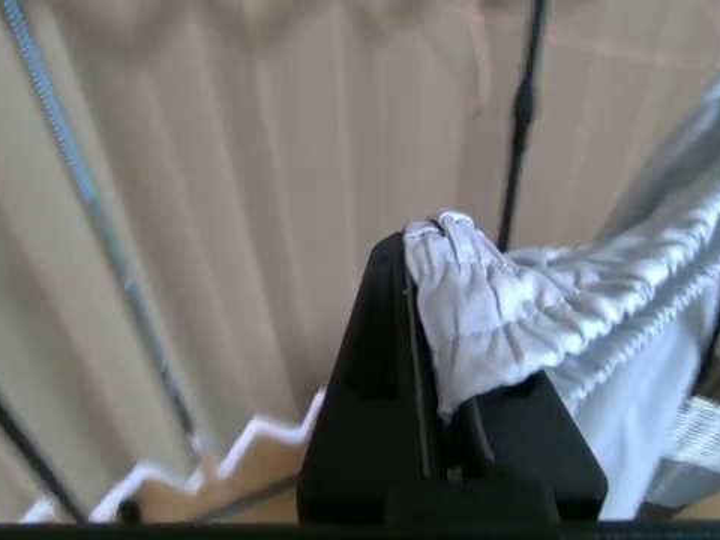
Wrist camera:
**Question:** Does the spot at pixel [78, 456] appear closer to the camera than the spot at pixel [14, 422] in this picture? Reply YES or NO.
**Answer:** NO

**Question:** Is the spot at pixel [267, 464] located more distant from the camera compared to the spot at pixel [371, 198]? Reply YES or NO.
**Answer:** YES

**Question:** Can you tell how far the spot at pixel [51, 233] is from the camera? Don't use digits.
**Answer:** seventy-six centimetres

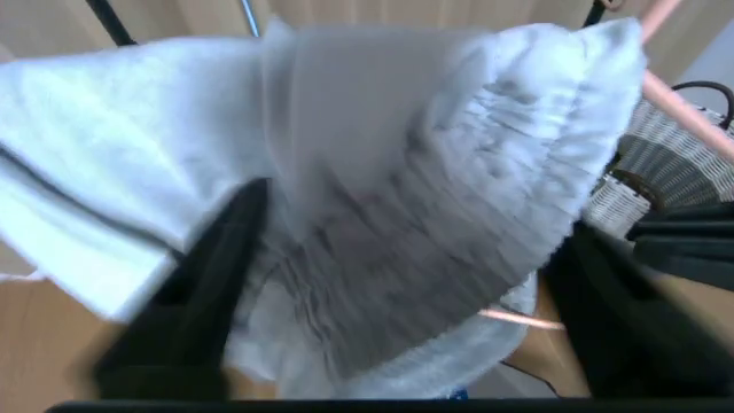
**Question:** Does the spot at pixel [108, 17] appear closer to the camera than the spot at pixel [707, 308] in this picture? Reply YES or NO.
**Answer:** YES

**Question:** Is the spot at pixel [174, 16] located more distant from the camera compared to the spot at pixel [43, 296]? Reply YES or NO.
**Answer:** NO

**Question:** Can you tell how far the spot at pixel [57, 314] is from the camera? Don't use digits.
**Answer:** one hundred eighteen centimetres

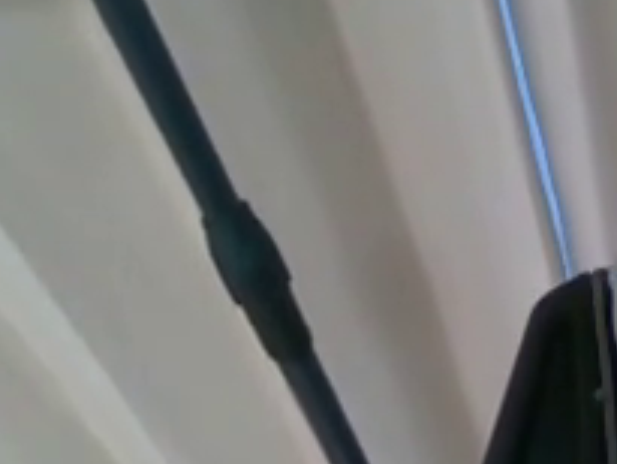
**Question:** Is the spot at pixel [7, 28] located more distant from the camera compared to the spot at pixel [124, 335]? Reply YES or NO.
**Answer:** NO

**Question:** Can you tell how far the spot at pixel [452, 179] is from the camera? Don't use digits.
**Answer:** seventy-eight centimetres

